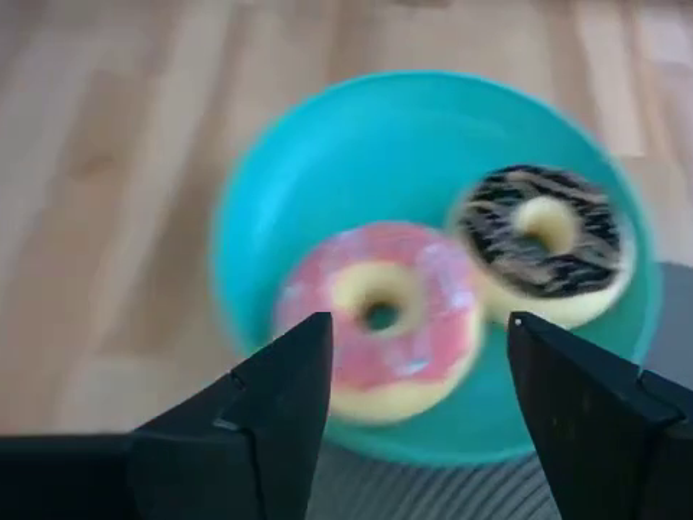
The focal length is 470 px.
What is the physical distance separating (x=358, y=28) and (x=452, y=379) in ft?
0.79

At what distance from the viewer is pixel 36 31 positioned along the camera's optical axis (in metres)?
0.30

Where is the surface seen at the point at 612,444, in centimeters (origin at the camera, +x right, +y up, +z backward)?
(3.8, -2.7, -6.4)

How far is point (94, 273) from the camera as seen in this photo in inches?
9.14

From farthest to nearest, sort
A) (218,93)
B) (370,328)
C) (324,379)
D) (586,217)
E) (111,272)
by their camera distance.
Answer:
1. (218,93)
2. (111,272)
3. (586,217)
4. (370,328)
5. (324,379)

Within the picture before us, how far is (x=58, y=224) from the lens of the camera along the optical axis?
244 mm

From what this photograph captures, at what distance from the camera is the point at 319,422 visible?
0.09 m

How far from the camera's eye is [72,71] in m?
0.29

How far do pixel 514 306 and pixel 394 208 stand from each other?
8.3cm

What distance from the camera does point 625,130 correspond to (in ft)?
0.89

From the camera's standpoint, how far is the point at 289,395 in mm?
72

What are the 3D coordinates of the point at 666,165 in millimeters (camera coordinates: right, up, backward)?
(187, 55, -259)

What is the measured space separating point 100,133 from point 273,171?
0.352 feet

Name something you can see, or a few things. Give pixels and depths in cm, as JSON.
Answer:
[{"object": "teal plate", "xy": [273, 217], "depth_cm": 23.4}, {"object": "pink donut", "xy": [387, 332], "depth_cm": 17.4}, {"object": "brown-iced donut", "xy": [547, 247], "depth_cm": 20.1}]

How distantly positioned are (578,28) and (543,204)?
182 millimetres

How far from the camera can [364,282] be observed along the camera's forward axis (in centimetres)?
19.0

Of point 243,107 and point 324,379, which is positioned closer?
point 324,379

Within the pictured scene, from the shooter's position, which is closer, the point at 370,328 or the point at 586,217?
the point at 370,328
